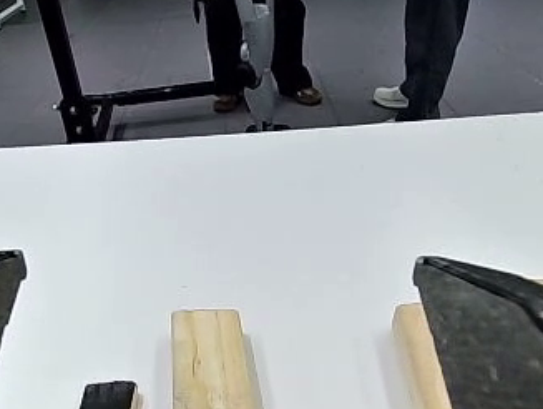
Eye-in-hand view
measured depth of the spot at pixel x=366, y=190 - 388 mm
deeper of the spot at pixel x=210, y=371 and the spot at pixel x=442, y=2 - the spot at pixel x=442, y=2
distance the spot at pixel x=361, y=363 to the spot at pixel x=442, y=2 - 1716 mm
the spot at pixel x=402, y=369 distance from viewpoint - 247 mm
the spot at pixel x=361, y=363 depth from viewpoint - 252 mm
